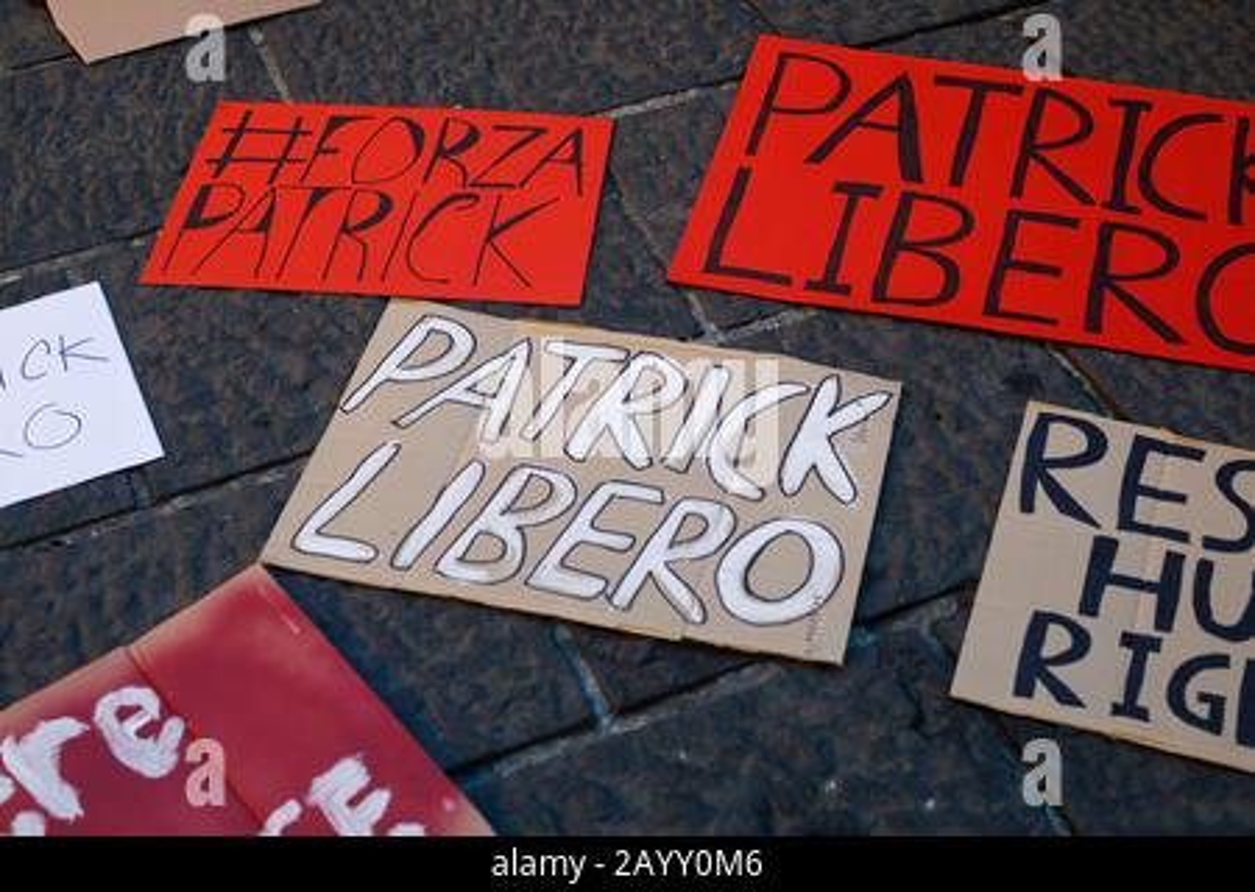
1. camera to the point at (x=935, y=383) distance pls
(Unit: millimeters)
2524 mm
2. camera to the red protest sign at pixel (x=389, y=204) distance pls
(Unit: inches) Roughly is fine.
107 in
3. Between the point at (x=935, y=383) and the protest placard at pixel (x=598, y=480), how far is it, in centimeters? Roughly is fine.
39 cm
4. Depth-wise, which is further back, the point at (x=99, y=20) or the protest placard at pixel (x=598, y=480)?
The point at (x=99, y=20)
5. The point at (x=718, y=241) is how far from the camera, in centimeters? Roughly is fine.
266 cm
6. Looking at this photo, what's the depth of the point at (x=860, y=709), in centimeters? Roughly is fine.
230 cm
